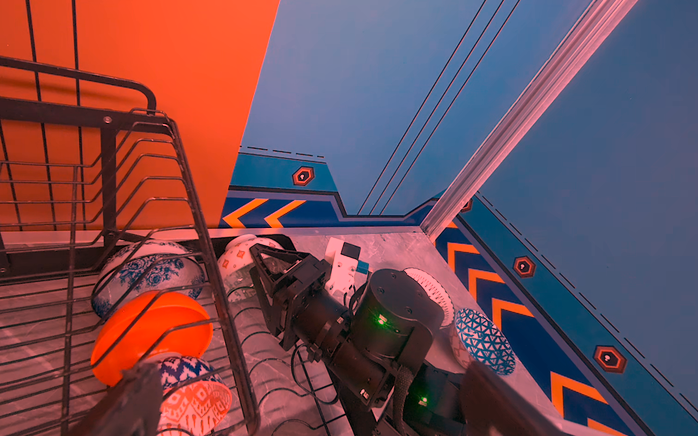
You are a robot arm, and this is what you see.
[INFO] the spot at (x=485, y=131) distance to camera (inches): 30
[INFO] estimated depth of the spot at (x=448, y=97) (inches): 24
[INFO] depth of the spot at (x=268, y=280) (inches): 13
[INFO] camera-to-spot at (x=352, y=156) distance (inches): 24
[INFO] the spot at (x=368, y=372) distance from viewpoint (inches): 12
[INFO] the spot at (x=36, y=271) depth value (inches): 13
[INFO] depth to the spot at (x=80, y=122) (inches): 9
